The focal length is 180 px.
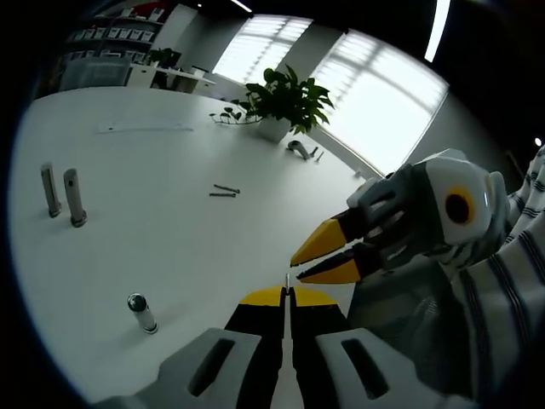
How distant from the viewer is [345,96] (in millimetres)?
2012

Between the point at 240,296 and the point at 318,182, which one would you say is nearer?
the point at 240,296

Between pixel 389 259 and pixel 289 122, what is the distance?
71.7 cm

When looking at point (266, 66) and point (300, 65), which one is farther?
point (266, 66)

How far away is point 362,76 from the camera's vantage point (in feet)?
5.930

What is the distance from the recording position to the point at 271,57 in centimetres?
233.0

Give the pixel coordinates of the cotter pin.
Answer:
(288, 281)

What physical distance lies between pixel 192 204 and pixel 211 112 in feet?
2.173

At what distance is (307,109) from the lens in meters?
0.685

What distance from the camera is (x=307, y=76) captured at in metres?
2.111

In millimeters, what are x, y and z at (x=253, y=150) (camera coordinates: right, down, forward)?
(-103, -190, 566)

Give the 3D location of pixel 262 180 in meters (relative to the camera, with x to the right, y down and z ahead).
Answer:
(-0.053, -0.068, 0.430)

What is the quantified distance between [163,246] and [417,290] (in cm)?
36.7

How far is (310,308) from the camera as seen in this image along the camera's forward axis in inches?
3.10

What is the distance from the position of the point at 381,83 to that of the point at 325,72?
0.816 meters

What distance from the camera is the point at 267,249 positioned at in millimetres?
263

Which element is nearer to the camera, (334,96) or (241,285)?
(241,285)

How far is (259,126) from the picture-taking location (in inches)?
29.87
